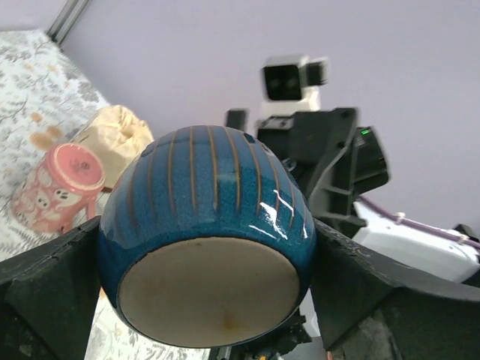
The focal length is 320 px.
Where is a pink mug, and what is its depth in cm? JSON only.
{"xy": [58, 190], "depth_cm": 40.8}
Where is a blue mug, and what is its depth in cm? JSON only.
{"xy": [206, 247], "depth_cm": 9.6}
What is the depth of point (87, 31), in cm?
77.8
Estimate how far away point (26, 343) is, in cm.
7.9
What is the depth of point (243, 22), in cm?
68.6
